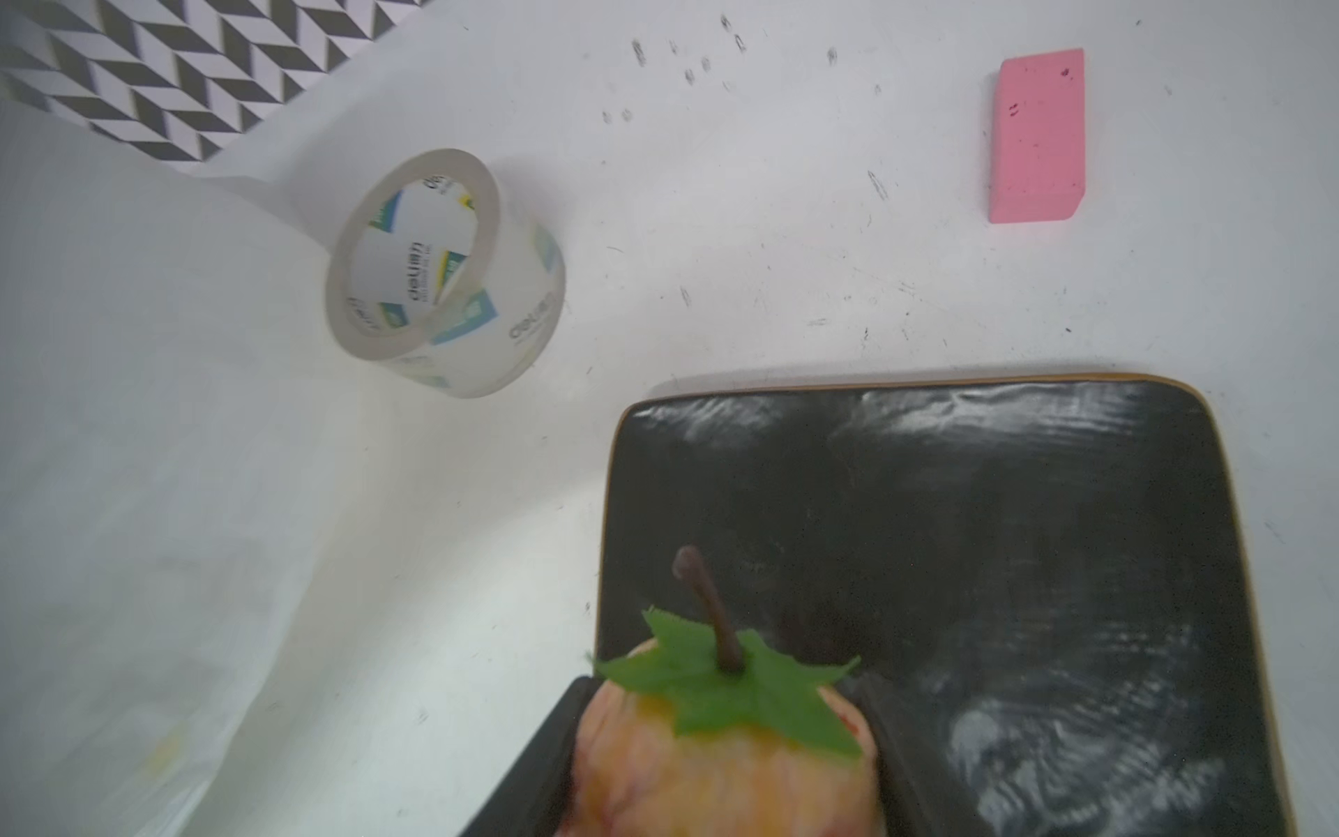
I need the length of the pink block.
I'd put the pink block at 0.065 m.
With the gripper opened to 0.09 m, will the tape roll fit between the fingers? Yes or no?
No.
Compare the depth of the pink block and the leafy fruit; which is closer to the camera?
The leafy fruit is in front.
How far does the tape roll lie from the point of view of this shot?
It's about 0.241 m away.
